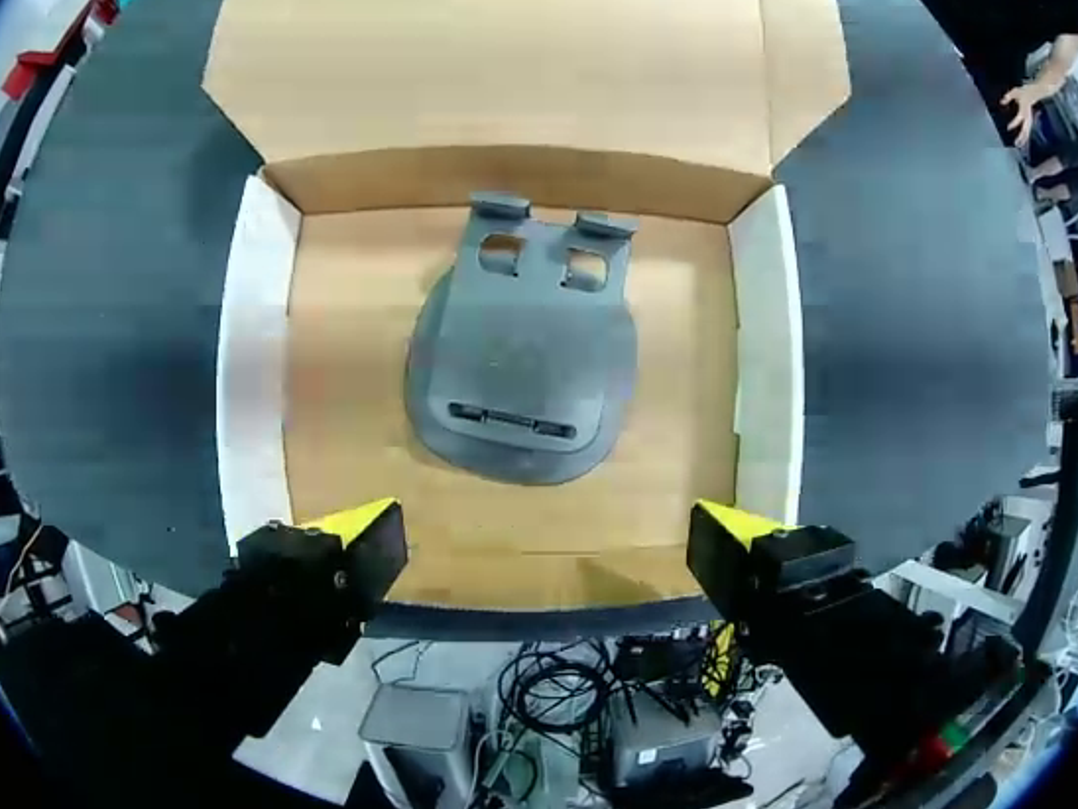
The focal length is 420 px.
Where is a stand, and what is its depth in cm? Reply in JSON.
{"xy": [520, 369], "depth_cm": 13.3}
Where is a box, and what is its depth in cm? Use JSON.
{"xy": [252, 369], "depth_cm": 13.2}
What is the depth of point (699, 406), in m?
0.154
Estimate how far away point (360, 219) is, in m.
0.151
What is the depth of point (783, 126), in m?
0.115
